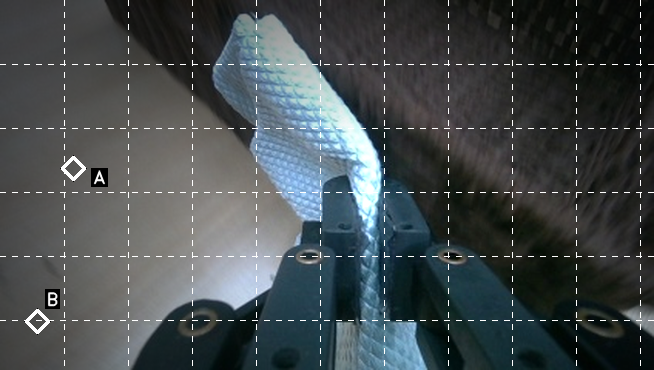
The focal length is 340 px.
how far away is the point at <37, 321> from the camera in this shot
16.6cm.

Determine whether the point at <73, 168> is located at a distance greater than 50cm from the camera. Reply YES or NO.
NO.

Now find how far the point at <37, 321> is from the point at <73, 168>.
9.4cm.

